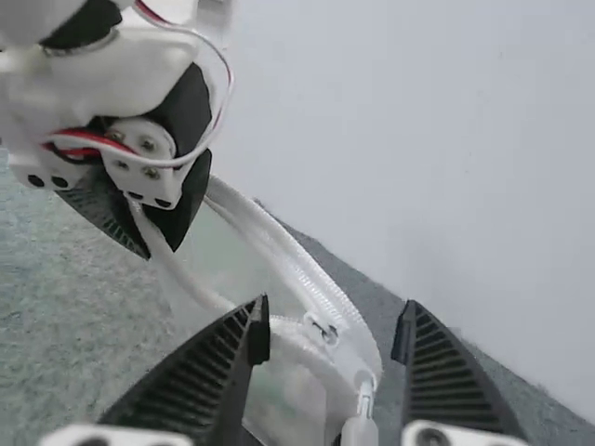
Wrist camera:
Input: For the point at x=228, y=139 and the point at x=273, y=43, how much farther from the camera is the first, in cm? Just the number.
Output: 10.2
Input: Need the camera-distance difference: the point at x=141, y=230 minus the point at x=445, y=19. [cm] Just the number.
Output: -19.6
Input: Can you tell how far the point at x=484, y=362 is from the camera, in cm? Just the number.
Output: 42.1
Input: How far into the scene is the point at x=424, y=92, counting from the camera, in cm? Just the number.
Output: 42.2
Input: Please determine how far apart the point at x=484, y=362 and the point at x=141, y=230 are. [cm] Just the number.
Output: 36.6
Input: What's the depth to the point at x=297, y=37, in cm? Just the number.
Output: 48.3
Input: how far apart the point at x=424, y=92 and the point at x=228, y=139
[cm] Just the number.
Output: 29.7
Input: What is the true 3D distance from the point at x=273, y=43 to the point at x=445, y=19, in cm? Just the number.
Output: 20.5
